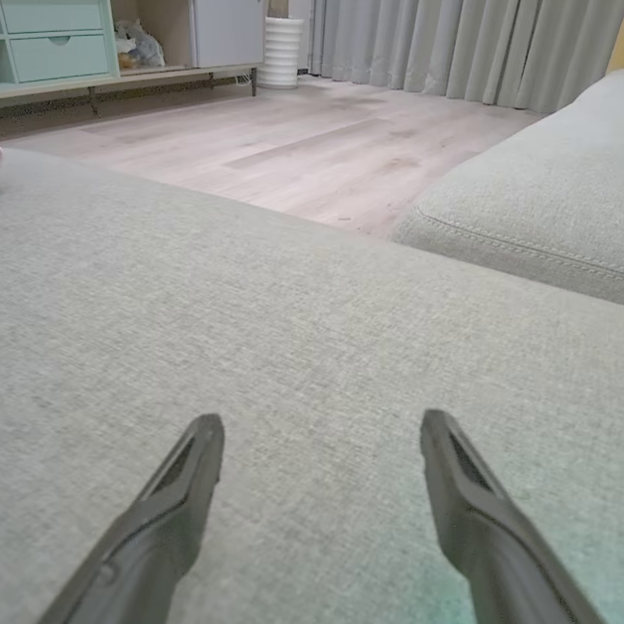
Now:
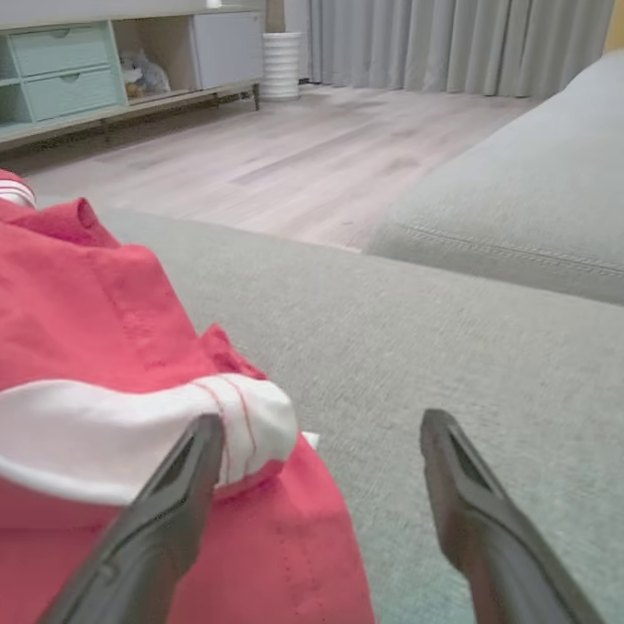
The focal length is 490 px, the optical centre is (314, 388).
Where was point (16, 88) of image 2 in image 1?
[0, 45]
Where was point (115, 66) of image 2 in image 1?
[109, 33]
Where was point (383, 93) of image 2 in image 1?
[382, 92]
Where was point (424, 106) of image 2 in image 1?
[424, 109]
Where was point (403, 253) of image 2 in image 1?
[434, 251]
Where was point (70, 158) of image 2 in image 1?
[52, 125]
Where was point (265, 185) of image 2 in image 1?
[260, 171]
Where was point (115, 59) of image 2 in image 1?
[109, 25]
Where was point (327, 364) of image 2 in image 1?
[407, 387]
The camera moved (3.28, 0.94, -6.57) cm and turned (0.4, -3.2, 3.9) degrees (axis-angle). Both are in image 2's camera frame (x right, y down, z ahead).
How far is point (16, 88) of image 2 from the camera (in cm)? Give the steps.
In image 1: (0, 45)
Lens distortion: too large to triangulate
Depth by eye ~ 175.8 cm
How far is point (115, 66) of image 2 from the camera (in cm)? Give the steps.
In image 1: (109, 33)
Lens distortion: too large to triangulate
Depth by eye ~ 199.7 cm
